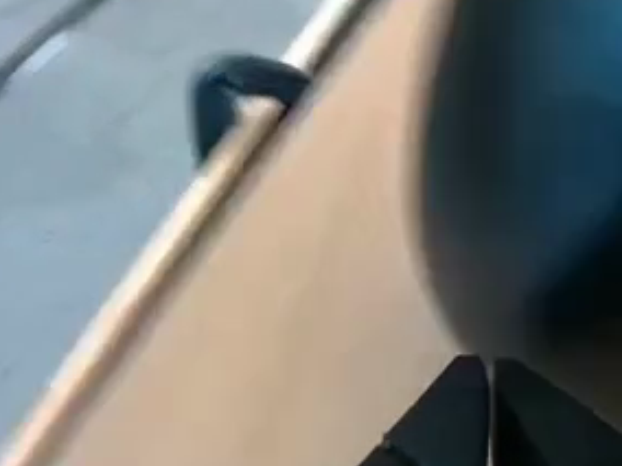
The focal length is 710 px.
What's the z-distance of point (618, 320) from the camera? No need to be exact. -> approximately 10 centimeters
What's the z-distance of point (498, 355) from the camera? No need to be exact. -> approximately 12 centimeters
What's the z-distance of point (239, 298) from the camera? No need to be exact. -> approximately 17 centimeters
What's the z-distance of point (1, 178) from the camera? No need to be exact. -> approximately 165 centimeters
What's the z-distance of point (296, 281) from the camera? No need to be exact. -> approximately 17 centimeters
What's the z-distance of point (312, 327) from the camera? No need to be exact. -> approximately 16 centimeters
